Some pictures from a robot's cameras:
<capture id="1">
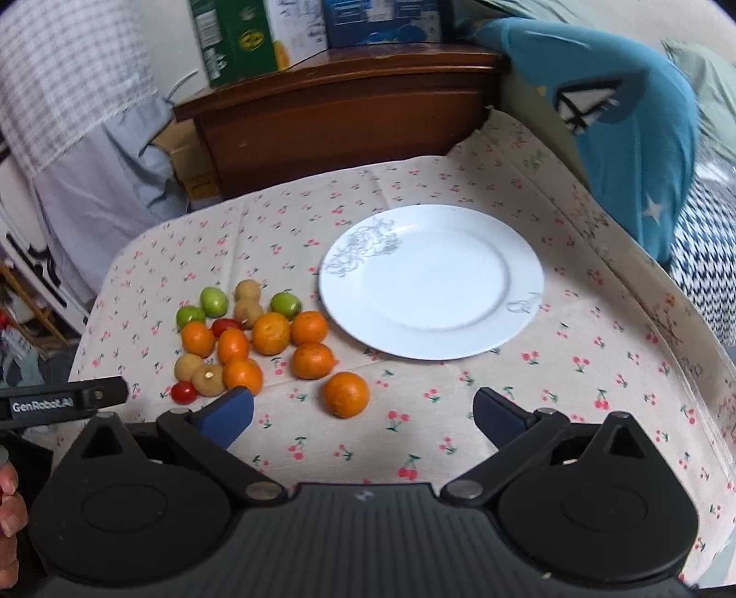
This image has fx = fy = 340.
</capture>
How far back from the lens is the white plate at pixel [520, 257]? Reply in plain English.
That's 30.2 centimeters.
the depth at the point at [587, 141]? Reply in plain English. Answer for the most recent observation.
Estimated at 23.2 centimeters.
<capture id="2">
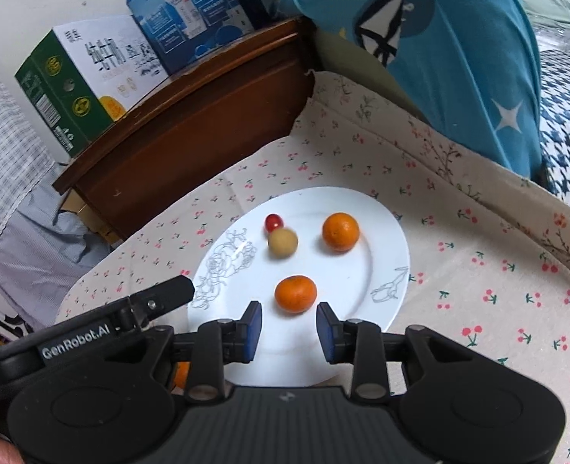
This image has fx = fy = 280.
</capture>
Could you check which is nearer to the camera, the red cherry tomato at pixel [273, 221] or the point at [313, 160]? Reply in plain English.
Looks like the red cherry tomato at pixel [273, 221].
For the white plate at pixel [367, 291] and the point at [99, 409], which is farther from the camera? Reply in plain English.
The white plate at pixel [367, 291], I'd say.
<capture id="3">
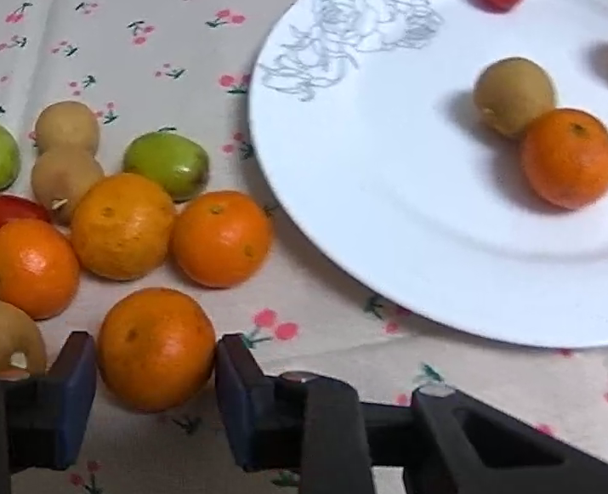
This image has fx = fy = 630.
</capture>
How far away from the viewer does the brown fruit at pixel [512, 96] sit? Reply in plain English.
Maybe 19.8 centimeters.
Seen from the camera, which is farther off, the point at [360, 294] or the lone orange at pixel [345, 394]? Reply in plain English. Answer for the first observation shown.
I'd go with the point at [360, 294].
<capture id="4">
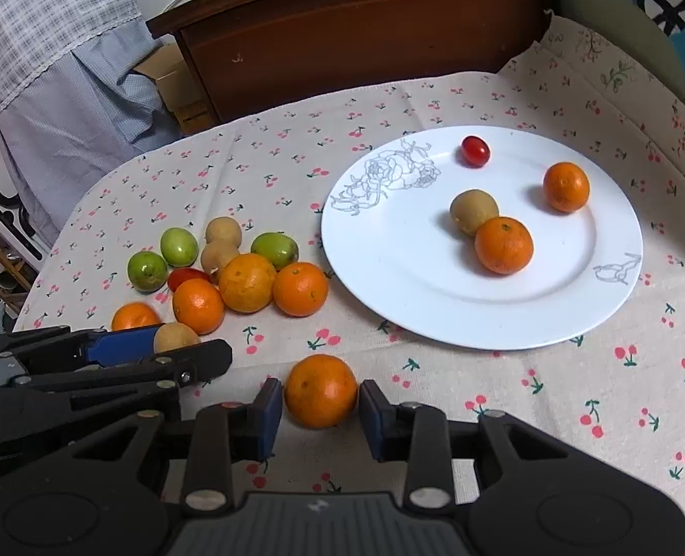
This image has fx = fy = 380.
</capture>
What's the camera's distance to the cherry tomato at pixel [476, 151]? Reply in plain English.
Its depth is about 25.2 centimeters.
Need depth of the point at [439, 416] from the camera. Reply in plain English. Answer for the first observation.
About 22.2 centimeters from the camera.
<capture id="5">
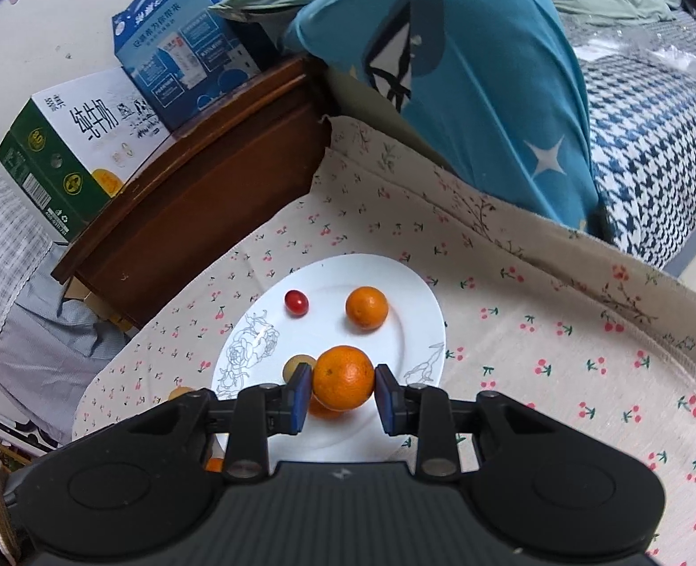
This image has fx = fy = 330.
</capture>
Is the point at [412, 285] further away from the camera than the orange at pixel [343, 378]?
Yep.
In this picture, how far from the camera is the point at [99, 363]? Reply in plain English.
Close to 55.7 centimeters.
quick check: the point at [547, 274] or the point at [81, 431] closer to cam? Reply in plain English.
The point at [547, 274], I think.
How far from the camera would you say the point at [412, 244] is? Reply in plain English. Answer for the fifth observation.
The point at [412, 244] sits about 29.2 centimeters away.
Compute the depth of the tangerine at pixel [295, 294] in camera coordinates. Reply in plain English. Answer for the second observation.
Depth: 20.4 centimeters.
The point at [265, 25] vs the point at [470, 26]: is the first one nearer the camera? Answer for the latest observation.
Nope.
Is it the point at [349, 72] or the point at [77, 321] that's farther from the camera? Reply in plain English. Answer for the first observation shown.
Probably the point at [77, 321].
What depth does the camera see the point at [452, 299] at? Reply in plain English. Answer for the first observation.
I'd estimate 29.0 centimeters.
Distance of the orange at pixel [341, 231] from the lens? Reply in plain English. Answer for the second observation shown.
Maybe 22.5 centimeters.
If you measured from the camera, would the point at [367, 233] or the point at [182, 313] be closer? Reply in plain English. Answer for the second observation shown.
The point at [367, 233] is closest.
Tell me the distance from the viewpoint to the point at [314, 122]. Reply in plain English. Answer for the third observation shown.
Roughly 21.8 centimeters.
